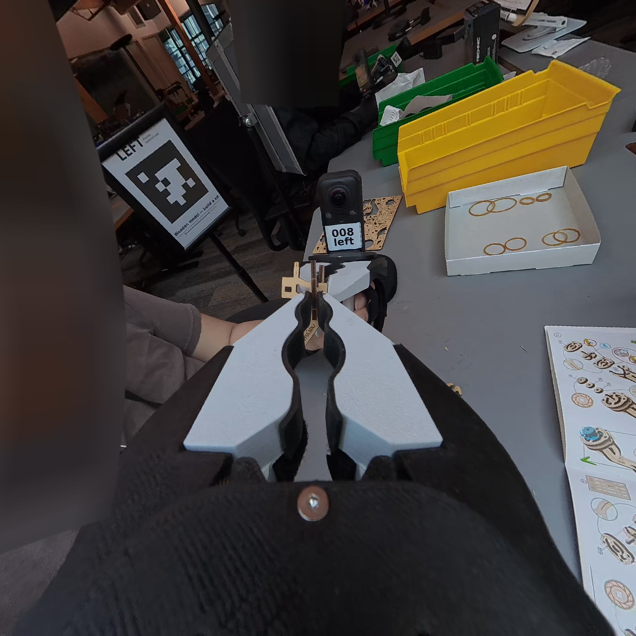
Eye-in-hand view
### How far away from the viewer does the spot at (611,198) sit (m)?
0.39 metres.

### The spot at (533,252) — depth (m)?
0.35 metres.

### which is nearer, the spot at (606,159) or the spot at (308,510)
The spot at (308,510).

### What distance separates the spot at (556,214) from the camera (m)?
0.41 metres.

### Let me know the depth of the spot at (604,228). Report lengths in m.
0.36 metres.

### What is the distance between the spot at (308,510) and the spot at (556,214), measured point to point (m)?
0.55 metres.

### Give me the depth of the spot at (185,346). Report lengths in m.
0.40 metres.

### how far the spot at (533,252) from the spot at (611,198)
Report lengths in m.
0.17 metres.

